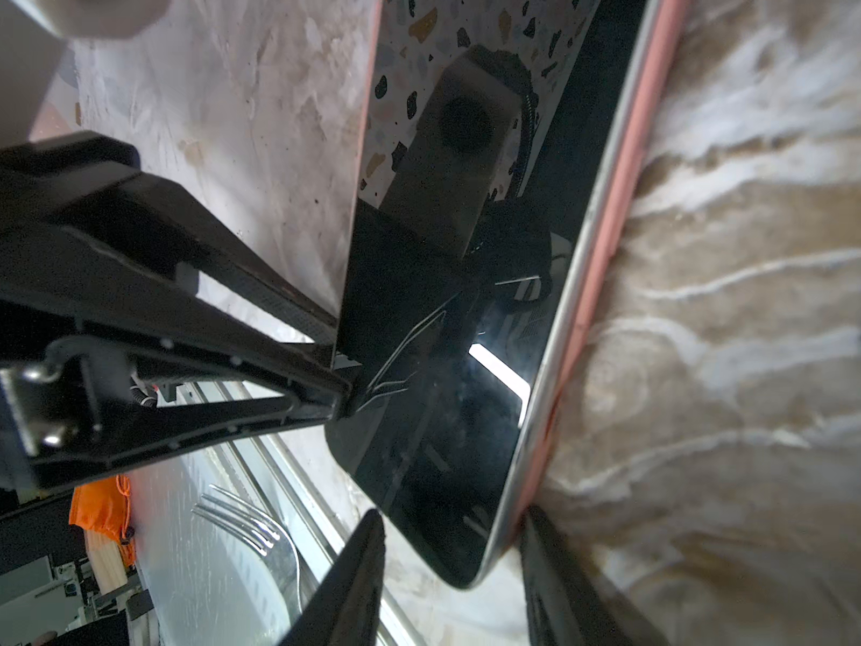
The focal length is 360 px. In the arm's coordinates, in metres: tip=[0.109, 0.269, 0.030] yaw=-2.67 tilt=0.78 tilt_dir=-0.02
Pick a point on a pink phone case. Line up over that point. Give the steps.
Pink phone case: at (614, 223)
Where the gripper would land: (450, 527)
Gap right in the image ≈ 0.034 m
Gap up in the image ≈ 0.070 m
Image right, in the arm's axes = (cos(yaw), sin(yaw)) = (cos(-2.67), sin(-2.67)) = (-0.891, -0.454)
Image up, in the arm's axes = (-sin(yaw), cos(yaw)) = (0.454, -0.891)
Move = gap right * image right + gap up * image up = 0.034 * (-0.891, -0.454) + 0.070 * (0.454, -0.891) = (0.001, -0.078) m
New position = tip + move = (0.109, 0.269) + (0.001, -0.078) = (0.110, 0.191) m
Length of the move = sqrt(0.001^2 + (-0.078)^2) = 0.078 m
Lined up already (within 0.02 m)? 0.078 >= 0.02, so no
